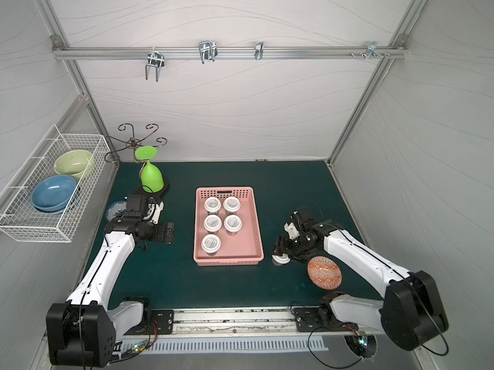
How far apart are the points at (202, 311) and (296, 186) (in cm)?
71.4
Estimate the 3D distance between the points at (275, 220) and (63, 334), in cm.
83.1
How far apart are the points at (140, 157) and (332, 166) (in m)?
1.06
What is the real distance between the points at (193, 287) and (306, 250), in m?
0.42
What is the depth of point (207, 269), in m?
0.87
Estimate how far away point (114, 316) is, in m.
0.52
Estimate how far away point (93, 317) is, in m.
0.39
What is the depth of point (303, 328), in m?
0.74
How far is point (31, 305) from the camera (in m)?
0.68
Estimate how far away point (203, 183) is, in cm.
111.9
